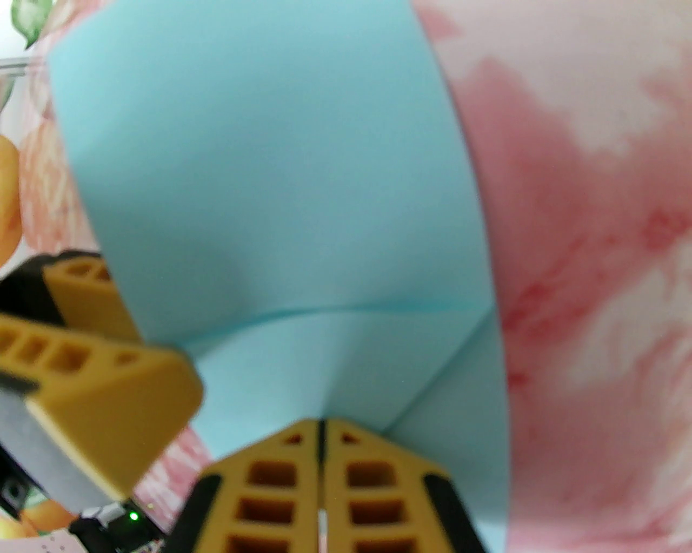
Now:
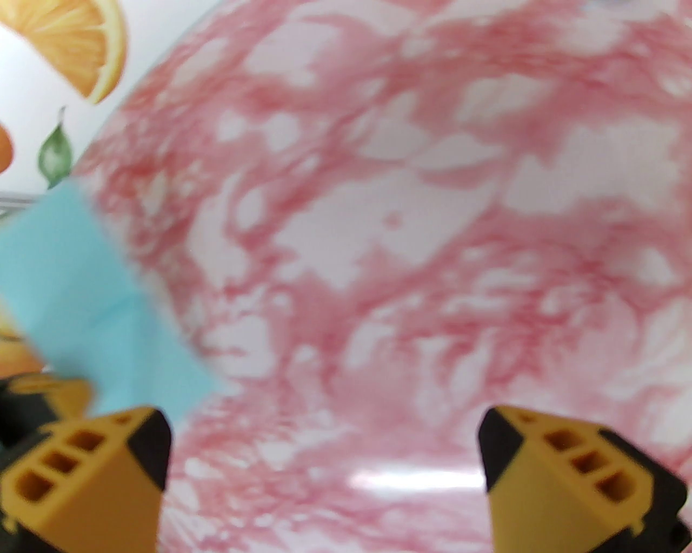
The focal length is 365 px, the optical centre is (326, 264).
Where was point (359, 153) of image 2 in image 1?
out of view
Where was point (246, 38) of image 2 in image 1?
out of view
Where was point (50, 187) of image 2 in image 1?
[28, 45]
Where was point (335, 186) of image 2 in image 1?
out of view
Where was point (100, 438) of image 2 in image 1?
on the gripper
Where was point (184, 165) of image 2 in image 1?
out of view
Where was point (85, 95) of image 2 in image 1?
out of view
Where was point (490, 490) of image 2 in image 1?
on the gripper
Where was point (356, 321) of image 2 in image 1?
[630, 262]
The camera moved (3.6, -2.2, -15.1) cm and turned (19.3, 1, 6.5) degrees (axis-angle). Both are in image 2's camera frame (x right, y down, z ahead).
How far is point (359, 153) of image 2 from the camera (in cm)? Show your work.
Match in image 1: out of view, so can't triangulate
Estimated depth ≈ 19.5 cm
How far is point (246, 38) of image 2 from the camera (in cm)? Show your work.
Match in image 1: out of view, so can't triangulate
Estimated depth ≈ 25.0 cm
